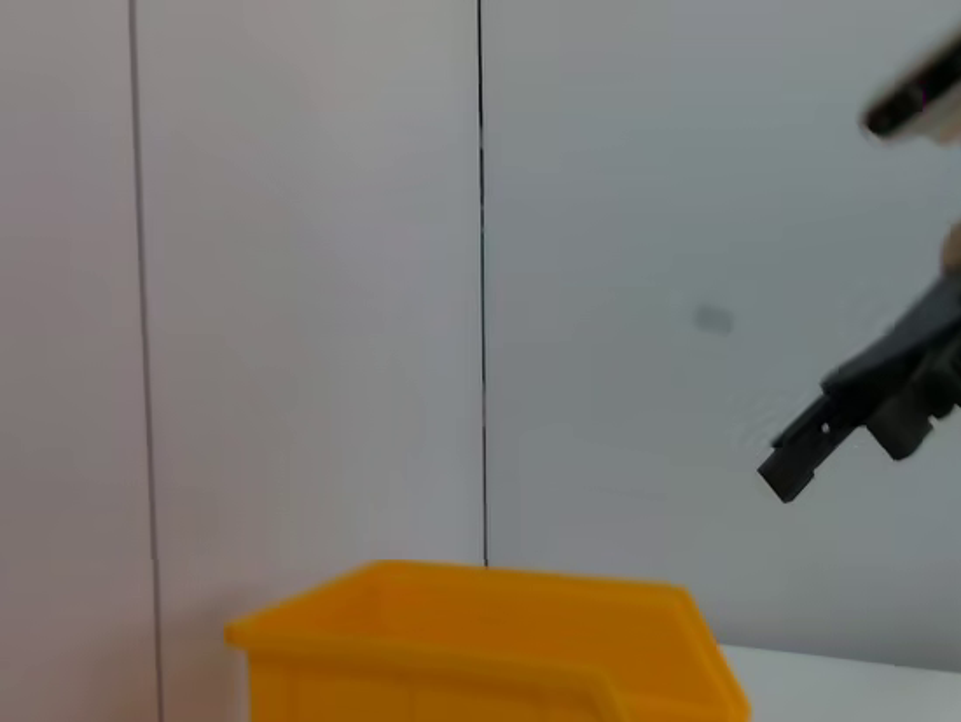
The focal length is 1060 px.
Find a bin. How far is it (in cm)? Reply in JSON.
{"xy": [505, 701], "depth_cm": 44.2}
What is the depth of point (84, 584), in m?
0.512
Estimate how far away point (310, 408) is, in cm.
67.8
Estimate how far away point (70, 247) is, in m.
0.496
